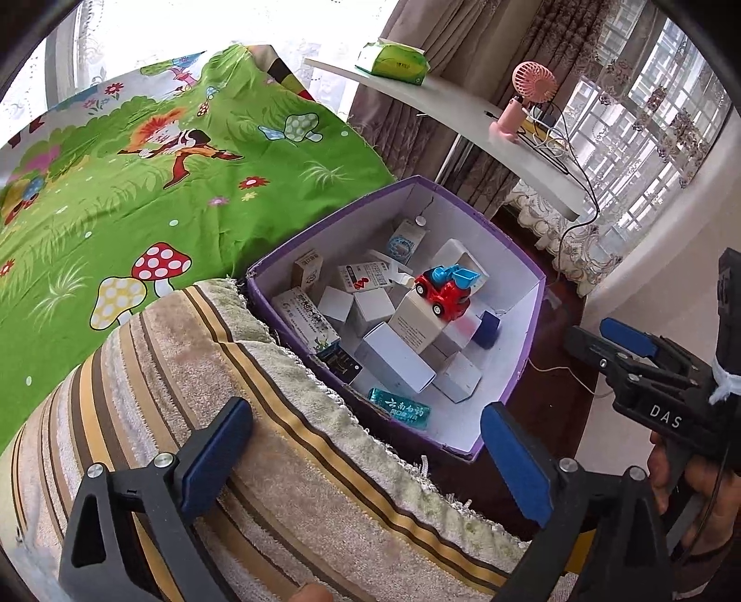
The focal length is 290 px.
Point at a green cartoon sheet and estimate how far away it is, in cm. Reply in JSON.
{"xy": [139, 185], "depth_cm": 25.1}
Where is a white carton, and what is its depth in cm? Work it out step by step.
Position in the image: (417, 324)
Edges: (399, 304), (434, 340)
Size in pixels = sqrt((434 - 399)^2 + (340 - 304)^2) = 50 px
Real size ≈ 5.1 cm
Depth = focal length * real size / size in pixels = 290 * 5.1 / 50 = 29.6 cm
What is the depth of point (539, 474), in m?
0.061
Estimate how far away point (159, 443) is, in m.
0.080
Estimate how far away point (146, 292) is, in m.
0.193
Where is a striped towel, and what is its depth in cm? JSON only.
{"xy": [278, 439], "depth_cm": 10.2}
